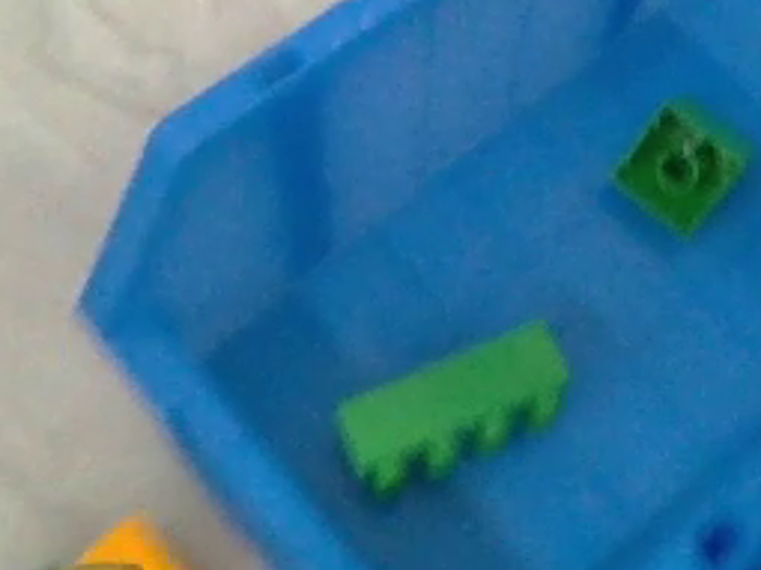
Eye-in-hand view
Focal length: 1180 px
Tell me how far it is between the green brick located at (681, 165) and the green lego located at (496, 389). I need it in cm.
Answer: 10.3
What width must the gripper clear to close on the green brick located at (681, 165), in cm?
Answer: 3.2
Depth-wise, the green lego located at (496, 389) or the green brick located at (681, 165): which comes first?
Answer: green lego
